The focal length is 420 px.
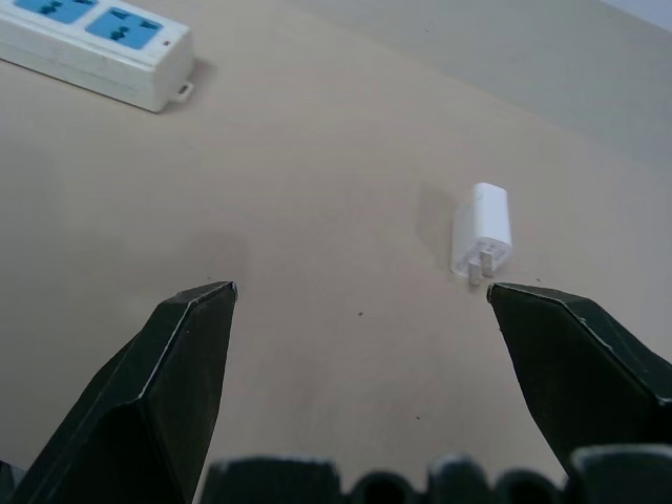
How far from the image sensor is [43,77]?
23.7cm

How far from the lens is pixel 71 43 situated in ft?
0.71

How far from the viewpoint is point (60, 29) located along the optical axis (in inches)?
8.45

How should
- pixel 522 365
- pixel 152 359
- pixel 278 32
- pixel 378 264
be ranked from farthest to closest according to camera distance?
pixel 278 32
pixel 378 264
pixel 522 365
pixel 152 359

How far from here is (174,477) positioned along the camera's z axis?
0.206ft

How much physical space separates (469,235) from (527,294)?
0.15 metres

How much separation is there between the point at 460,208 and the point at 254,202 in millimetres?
126

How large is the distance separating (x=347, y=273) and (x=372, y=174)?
8.2 centimetres

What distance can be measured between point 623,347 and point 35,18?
0.936ft

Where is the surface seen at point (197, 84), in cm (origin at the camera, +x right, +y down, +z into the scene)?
(-8.7, -11.0, 27.0)

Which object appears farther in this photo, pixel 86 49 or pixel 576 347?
pixel 86 49

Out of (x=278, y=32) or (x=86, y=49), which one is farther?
(x=278, y=32)

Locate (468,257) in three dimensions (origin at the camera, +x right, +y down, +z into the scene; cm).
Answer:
(7.5, 0.3, 22.5)

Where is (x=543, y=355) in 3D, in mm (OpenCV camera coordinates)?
(41, 20, 80)

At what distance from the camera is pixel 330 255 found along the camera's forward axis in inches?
8.90

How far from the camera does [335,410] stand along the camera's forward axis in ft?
0.56

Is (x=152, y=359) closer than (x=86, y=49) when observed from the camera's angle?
Yes

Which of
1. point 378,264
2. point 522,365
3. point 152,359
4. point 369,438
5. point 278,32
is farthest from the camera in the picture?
point 278,32

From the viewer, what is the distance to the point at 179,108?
253 mm

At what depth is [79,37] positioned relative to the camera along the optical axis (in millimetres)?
215

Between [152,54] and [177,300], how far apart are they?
0.648 feet

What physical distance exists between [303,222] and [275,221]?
0.02 m

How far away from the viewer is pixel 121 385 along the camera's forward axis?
0.06 metres
